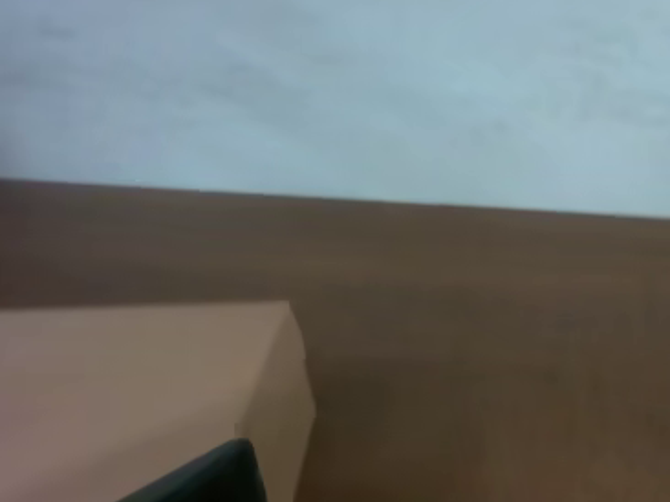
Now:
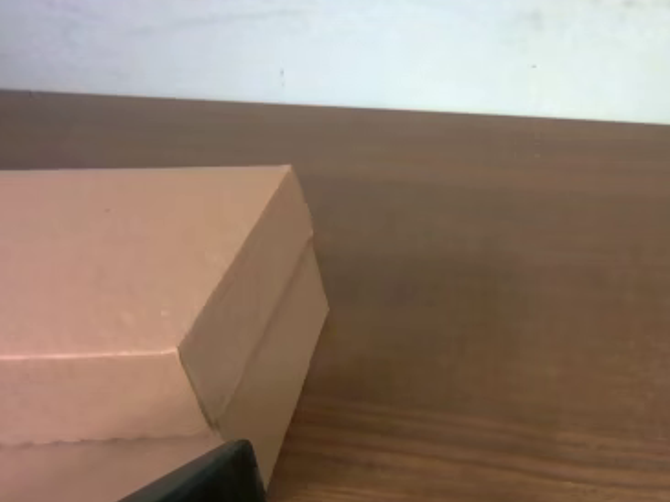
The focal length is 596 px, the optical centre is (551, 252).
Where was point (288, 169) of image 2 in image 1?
[286, 307]
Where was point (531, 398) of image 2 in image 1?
[497, 499]
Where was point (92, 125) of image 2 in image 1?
[84, 222]
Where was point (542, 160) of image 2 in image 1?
[507, 256]
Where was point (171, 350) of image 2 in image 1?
hidden
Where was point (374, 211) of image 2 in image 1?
[355, 313]
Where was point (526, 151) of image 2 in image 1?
[492, 246]
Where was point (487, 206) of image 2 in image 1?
[458, 306]
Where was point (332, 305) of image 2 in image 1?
[320, 411]
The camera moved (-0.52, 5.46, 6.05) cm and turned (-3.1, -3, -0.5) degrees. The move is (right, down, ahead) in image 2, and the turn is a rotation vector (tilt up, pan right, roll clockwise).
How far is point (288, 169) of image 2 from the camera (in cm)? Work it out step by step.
Same point in image 1: (286, 307)
Lens distortion: small
Without the rotation = (286, 307) rotated by (3.1, 3, 0.5) degrees = (323, 272)
Shift in y = 272 - 169 = 103 px
Pixels from centre = 272 - 252 = 20 px
Depth = (focal length · move down - pixels from centre · move ahead) / shift = (596 · 5.46 - 20 · 6.05) / 103 = (3254.16 - 121) / 103 = 3133.16 / 103 = 30.4 cm
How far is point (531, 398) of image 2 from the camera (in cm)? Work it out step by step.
Same point in image 1: (497, 499)
Lens distortion: small
Without the rotation = (497, 499) rotated by (3.1, 3, 0.5) degrees = (527, 461)
Shift in y = 461 - 398 = 63 px
Pixels from centre = 461 - 252 = 209 px
Depth = (focal length · move down - pixels from centre · move ahead) / shift = (596 · 5.46 - 209 · 6.05) / 63 = (3254.16 - 1264.45) / 63 = 1989.71 / 63 = 31.6 cm
